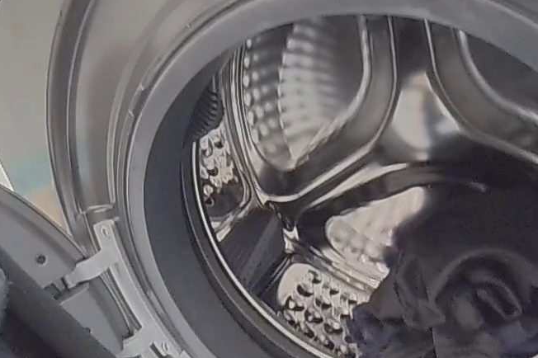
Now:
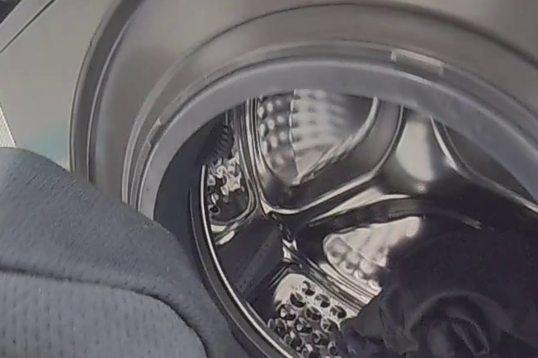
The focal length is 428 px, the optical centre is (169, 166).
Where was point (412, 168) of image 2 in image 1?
[410, 137]
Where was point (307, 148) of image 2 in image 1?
[298, 133]
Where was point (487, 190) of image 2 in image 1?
[491, 149]
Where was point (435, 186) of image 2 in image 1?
[436, 152]
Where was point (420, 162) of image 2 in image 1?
[418, 131]
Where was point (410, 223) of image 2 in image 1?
[413, 196]
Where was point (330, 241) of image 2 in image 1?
[332, 225]
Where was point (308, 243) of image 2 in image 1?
[309, 230]
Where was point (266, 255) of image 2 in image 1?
[266, 246]
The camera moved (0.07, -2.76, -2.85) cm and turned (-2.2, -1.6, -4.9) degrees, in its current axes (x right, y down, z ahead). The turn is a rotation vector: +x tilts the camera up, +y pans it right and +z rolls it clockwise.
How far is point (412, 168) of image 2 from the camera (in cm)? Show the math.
Match in image 1: (410, 137)
Lens distortion: too large to triangulate
Depth: about 44.1 cm
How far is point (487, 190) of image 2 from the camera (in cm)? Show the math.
Match in image 1: (491, 149)
Lens distortion: too large to triangulate
Depth: about 39.1 cm
